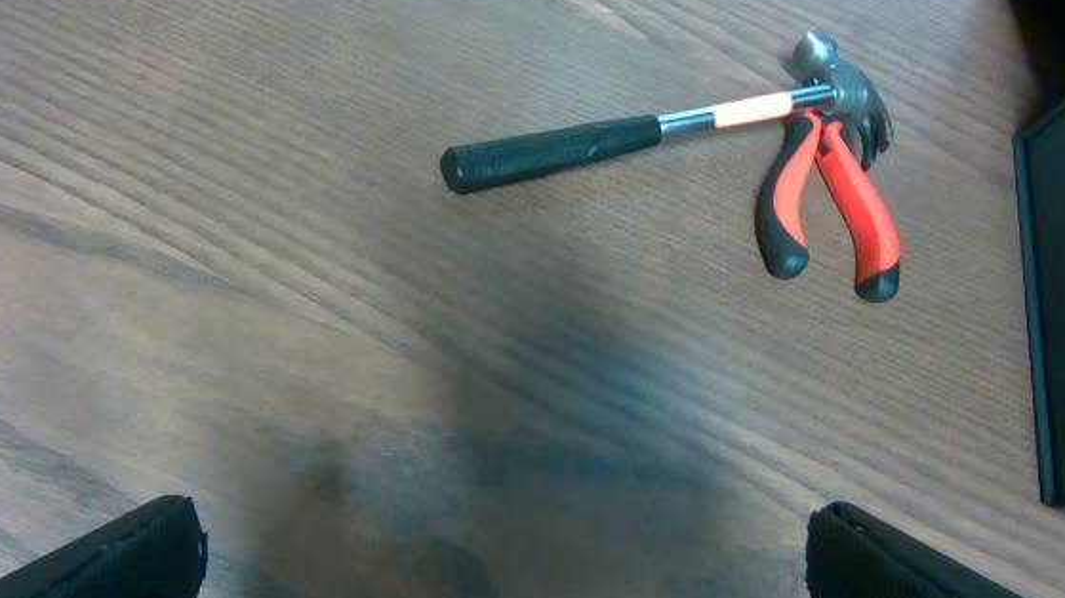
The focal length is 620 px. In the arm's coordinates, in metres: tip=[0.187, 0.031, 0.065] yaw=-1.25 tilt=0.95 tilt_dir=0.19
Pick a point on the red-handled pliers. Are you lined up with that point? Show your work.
Red-handled pliers: pixel (814, 141)
Where the gripper would land, going straight down: (452, 577)
Error right in the picture ≈ 0.135 m
Error up in the picture ≈ 0.161 m
Picture right, in the arm's axes = (cos(yaw), sin(yaw)) = (cos(-1.25), sin(-1.25)) = (0.315, -0.949)
Picture up, in the arm's axes = (-sin(yaw), cos(yaw)) = (0.949, 0.315)
Move = error right * picture right + error up * picture up = 0.135 * (0.315, -0.949) + 0.161 * (0.949, 0.315) = (0.195, -0.077) m
New position = tip + move = (0.187, 0.031) + (0.195, -0.077) = (0.382, -0.046) m
Length of the move = sqrt(0.195^2 + (-0.077)^2) = 0.210 m
Lined up (within 0.02 m)? 0.210 >= 0.02, so no
